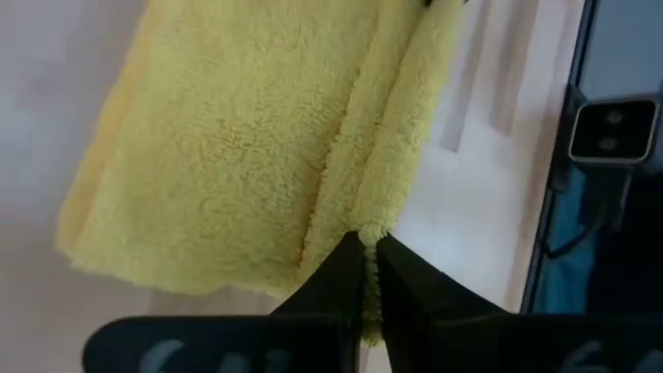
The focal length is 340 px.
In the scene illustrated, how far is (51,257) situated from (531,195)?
24.4cm

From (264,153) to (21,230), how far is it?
75 millimetres

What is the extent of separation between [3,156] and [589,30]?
1.046ft

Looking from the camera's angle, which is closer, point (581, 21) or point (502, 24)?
point (502, 24)

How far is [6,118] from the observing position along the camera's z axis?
9.2 centimetres

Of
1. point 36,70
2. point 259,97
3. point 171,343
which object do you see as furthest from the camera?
point 259,97

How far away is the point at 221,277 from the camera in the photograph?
0.122m

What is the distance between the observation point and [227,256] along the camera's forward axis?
122 millimetres

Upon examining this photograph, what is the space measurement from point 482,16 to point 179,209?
176mm

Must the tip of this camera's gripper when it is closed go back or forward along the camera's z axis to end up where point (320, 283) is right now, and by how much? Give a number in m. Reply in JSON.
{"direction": "back", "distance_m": 0.039}

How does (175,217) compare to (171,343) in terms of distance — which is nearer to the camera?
(171,343)

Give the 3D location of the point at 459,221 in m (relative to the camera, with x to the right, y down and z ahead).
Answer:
(0.069, 0.017, 0.185)

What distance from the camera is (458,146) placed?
17.9 cm

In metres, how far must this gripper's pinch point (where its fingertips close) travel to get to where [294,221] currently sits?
0.032

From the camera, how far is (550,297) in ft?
0.791

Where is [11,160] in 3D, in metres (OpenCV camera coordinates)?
(-0.090, -0.008, 0.093)

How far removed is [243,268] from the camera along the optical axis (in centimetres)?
12.4

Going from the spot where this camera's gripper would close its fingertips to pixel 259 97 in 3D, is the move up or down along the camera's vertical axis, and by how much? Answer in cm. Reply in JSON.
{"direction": "up", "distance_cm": 5.3}

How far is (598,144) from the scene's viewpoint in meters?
0.220

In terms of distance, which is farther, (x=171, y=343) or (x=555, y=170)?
(x=555, y=170)

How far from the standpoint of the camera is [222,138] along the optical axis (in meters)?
0.119

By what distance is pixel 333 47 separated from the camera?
135 mm

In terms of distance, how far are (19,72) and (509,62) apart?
0.710 ft

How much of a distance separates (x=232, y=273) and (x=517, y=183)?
17.7 centimetres

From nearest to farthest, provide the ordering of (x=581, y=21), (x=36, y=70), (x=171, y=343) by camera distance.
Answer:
(x=171, y=343) < (x=36, y=70) < (x=581, y=21)

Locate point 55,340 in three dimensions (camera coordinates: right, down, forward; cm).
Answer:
(-8.6, 4.6, 10.2)

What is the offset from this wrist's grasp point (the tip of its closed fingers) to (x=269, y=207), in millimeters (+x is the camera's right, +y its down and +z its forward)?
(-34, -12, 15)
